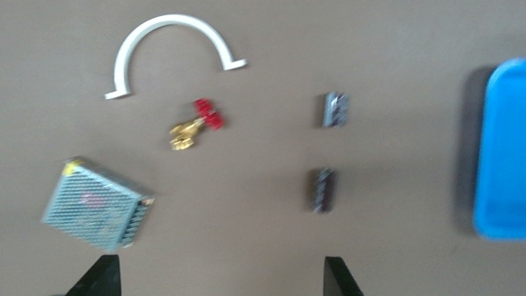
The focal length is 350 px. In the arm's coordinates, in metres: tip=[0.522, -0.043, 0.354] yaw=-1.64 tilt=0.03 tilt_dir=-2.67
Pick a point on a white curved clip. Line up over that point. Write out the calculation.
White curved clip: pixel (168, 20)
Going straight down, the gripper lands at: (233, 159)
Error right in the picture: about -0.086 m
Error up in the picture: about 0.202 m
Picture right, in the arm's axes = (cos(yaw), sin(yaw)) = (cos(-1.64), sin(-1.64)) = (-0.069, -0.998)
Picture up, in the arm's axes = (-sin(yaw), cos(yaw)) = (0.998, -0.069)
Move = error right * picture right + error up * picture up = -0.086 * (-0.069, -0.998) + 0.202 * (0.998, -0.069) = (0.208, 0.072) m
Goal = tip + move = (0.522, -0.043) + (0.208, 0.072) = (0.730, 0.029) m
Length of the move = sqrt(0.208^2 + 0.072^2) = 0.220 m
Lined up already (within 0.02 m)? 0.220 >= 0.02, so no
